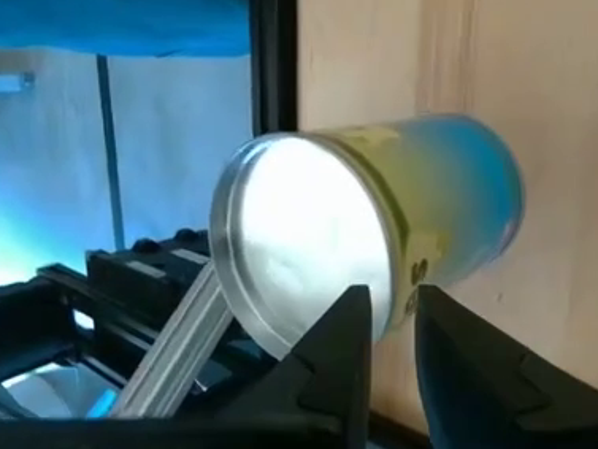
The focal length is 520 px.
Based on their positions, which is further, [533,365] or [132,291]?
[132,291]

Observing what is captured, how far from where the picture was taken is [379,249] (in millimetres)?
119

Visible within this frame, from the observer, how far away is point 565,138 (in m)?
0.17

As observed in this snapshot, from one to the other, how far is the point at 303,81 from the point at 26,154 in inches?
87.21

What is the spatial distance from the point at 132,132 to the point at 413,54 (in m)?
1.52

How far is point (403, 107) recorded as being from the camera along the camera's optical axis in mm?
216

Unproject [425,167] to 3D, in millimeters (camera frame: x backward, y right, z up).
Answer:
(-139, 36, 16)

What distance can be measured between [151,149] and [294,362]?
1567 millimetres

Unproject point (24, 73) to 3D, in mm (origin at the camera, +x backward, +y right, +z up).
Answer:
(-2013, -1021, 568)

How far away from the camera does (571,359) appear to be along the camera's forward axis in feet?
0.61

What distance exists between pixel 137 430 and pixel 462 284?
198 millimetres

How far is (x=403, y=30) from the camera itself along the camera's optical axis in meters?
0.21

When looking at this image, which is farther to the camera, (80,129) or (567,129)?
(80,129)

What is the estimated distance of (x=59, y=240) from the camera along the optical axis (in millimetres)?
2123

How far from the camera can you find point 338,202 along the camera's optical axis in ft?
0.41

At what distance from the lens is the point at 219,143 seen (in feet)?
4.38

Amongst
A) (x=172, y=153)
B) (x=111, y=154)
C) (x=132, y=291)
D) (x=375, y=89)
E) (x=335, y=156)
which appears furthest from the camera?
(x=111, y=154)

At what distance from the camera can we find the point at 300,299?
14.1 centimetres

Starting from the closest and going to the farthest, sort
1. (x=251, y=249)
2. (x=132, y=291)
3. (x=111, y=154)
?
(x=251, y=249) → (x=132, y=291) → (x=111, y=154)

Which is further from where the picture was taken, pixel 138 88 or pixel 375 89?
pixel 138 88

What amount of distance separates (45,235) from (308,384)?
238.9 cm

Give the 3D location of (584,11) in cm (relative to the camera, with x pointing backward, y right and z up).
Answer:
(-15.8, 9.5, 7.1)

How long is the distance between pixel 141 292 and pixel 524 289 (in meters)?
0.31
